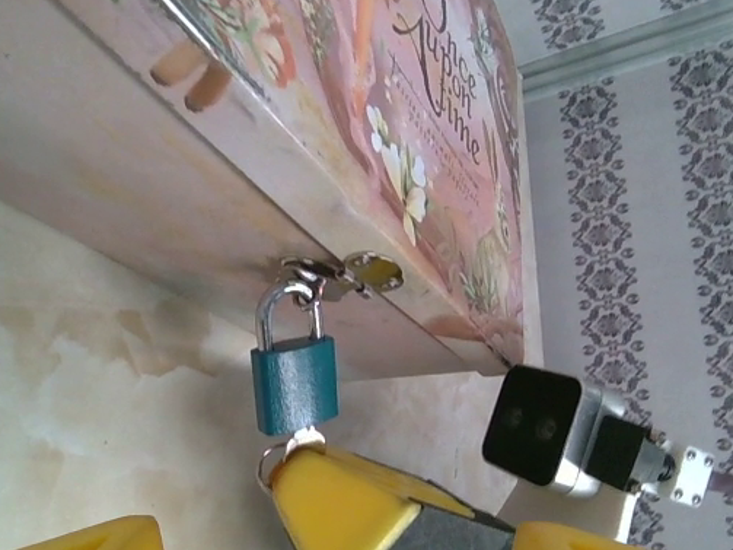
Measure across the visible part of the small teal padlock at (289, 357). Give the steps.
True size ~ 2.4 cm
Endpoints: (252, 362), (334, 353)
Size in pixels = sqrt((334 - 252)**2 + (362 - 353)**2) = 82 px
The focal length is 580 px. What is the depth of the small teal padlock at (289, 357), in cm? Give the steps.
Depth = focal length * true size / size in pixels = 580 * 2.4 / 82 = 17.0 cm
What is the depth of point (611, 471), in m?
0.19
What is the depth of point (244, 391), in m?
0.22
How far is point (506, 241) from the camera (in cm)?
24.3
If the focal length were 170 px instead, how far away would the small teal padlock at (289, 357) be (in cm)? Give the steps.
Depth = focal length * true size / size in pixels = 170 * 2.4 / 82 = 5.0 cm
